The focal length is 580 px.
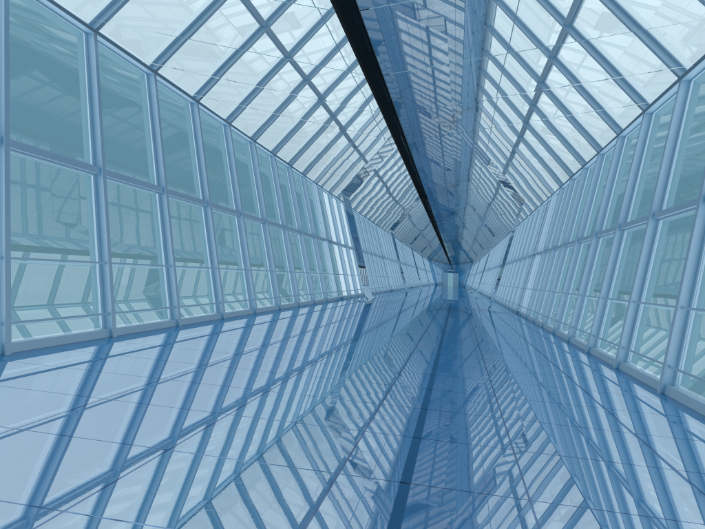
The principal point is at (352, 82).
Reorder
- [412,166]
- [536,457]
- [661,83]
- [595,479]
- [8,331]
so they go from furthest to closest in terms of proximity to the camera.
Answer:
1. [412,166]
2. [661,83]
3. [8,331]
4. [536,457]
5. [595,479]

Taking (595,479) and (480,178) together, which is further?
(480,178)

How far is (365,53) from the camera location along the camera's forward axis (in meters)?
7.38

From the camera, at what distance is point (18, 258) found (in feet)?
21.5

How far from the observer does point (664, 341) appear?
2101cm

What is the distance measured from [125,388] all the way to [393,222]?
31.1 meters

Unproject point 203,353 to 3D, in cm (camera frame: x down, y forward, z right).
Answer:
(325, 700, -179)

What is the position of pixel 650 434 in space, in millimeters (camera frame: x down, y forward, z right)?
(2783, 4608, 2354)

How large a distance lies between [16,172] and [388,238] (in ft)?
89.5

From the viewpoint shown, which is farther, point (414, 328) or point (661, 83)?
point (414, 328)

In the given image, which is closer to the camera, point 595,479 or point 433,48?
point 595,479

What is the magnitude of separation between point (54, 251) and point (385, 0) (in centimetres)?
3963

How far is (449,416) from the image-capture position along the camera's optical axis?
4.73m

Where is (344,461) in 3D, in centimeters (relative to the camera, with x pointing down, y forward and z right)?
(221, 340, -5)

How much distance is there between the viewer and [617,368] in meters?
8.48

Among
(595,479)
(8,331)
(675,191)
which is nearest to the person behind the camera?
(595,479)

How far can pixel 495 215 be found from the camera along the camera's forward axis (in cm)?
2794

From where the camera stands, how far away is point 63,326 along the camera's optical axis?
3577cm

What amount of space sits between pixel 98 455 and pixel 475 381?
4.44m

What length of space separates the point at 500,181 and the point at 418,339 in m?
8.24

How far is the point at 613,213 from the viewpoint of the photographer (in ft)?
79.1

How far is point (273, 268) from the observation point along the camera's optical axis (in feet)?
51.5

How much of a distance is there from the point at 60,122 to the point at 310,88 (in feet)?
129
